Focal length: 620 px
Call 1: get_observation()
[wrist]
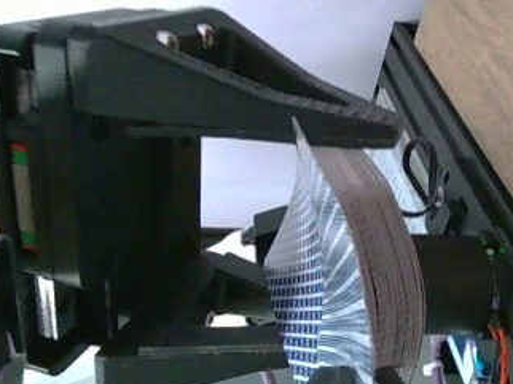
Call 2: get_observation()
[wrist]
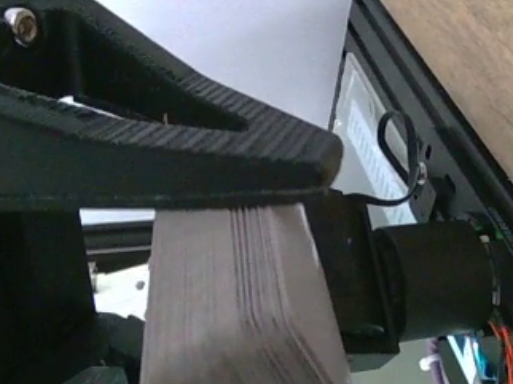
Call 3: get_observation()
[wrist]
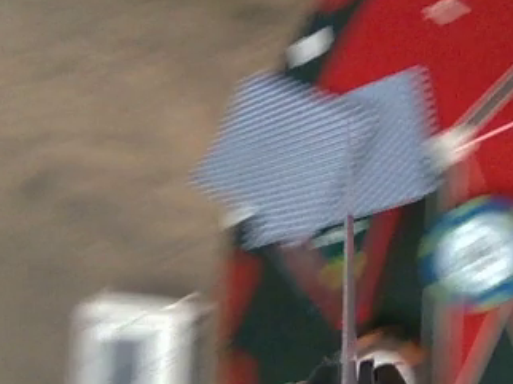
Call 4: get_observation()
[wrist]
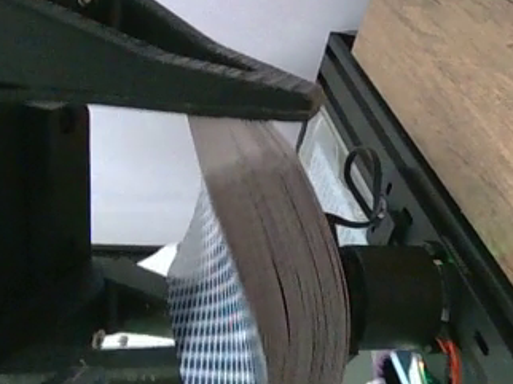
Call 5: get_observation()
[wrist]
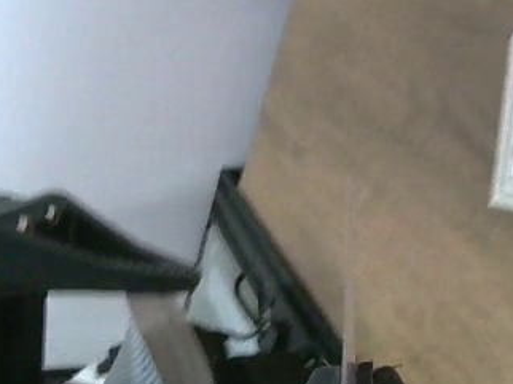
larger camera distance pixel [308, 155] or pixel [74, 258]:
Pixel [308, 155]
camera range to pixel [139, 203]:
715 mm
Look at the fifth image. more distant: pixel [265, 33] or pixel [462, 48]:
Pixel [265, 33]
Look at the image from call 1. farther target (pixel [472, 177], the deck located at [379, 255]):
Pixel [472, 177]
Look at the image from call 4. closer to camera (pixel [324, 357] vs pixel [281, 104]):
Pixel [324, 357]
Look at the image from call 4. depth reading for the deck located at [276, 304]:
99 mm
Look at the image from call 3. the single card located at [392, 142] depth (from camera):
257 mm
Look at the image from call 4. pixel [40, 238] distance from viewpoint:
176 mm
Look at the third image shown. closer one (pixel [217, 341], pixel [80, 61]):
Pixel [217, 341]
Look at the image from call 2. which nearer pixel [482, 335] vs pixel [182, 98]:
Pixel [182, 98]
